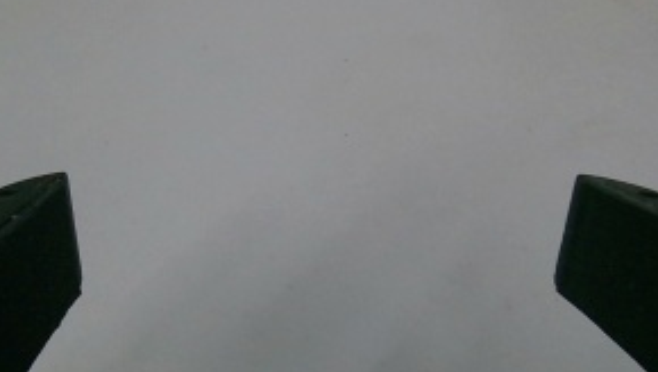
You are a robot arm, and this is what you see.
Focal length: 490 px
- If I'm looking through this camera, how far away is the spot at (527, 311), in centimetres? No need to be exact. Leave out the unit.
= 16
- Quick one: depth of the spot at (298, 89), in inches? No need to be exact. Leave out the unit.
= 9
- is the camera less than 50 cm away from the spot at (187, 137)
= Yes.
